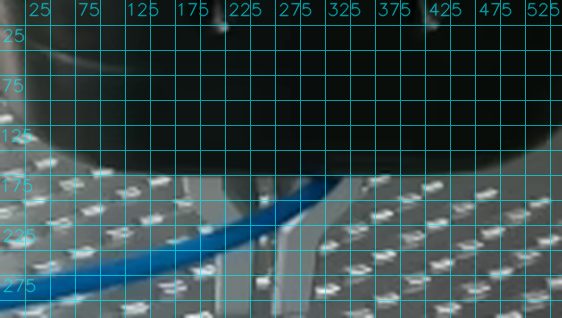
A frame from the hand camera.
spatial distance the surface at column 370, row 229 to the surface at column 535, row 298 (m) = 0.059
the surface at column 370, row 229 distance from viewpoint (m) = 0.331
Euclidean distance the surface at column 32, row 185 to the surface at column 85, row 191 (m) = 0.018
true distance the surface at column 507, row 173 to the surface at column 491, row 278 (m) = 0.059
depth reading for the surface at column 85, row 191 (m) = 0.317
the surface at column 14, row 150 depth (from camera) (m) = 0.326
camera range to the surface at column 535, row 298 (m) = 0.322
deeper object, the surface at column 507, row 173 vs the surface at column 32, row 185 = surface at column 507, row 173
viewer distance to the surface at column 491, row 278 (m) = 0.324
